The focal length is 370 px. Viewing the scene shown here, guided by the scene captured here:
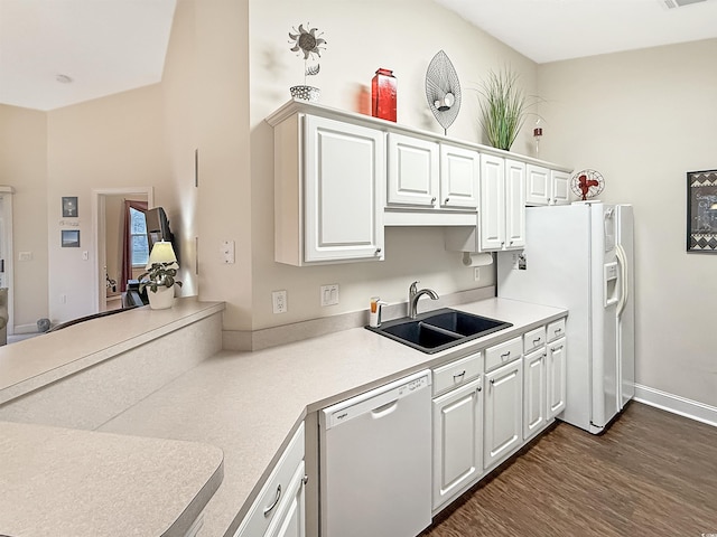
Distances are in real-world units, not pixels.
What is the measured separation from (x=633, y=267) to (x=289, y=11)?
131 inches

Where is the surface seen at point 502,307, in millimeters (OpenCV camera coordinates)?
(1118, 300, 2861)

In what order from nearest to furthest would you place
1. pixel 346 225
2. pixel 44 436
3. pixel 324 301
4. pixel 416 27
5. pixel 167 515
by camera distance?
pixel 167 515, pixel 44 436, pixel 346 225, pixel 324 301, pixel 416 27

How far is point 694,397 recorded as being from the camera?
2951 millimetres

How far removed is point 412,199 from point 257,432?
4.69 ft

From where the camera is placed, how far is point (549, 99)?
12.0 ft

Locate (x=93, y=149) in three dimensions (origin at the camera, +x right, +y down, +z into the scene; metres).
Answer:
(-3.62, -1.63, 5.04)

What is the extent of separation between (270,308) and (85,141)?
4935mm

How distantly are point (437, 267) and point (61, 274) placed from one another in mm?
5592

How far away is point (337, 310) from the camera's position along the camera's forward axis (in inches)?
87.5

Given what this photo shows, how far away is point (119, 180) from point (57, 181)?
1.12 m

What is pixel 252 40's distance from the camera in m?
1.84

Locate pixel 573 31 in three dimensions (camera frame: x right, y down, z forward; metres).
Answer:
(1.76, -1.95, 3.03)

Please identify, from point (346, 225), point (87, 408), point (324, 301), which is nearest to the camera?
point (87, 408)

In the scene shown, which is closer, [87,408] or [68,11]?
[87,408]

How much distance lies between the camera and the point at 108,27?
314cm

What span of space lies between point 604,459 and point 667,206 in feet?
6.87

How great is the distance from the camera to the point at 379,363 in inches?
67.6

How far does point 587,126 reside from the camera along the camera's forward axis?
3418mm

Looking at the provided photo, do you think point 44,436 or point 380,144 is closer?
point 44,436

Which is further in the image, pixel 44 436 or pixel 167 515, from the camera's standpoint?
pixel 44 436

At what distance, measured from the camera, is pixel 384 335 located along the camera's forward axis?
2.14 m

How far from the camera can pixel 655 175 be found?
10.1ft
